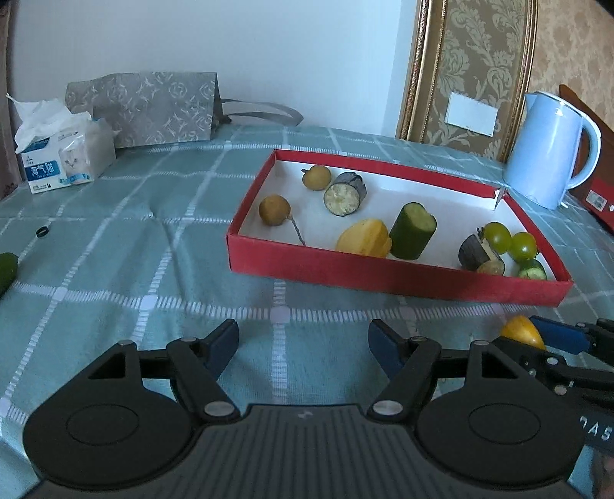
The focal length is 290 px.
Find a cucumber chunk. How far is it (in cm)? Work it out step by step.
Pixel: (413, 230)
Opposite edges: (394, 222), (428, 242)
Size in the image = sqrt((428 - 394)**2 + (242 - 222)**2) = 39 px
Physical size ~ 3.2 cm
Depth = focal length * physical size / size in the image = 290 * 3.2 / 39 = 23.8 cm
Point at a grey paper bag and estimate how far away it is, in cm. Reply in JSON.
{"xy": [154, 108], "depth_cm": 37.4}
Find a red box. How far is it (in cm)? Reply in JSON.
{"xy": [384, 273], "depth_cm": 18.8}
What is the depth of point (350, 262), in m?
0.185
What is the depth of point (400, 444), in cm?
4.7
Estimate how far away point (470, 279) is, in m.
0.182
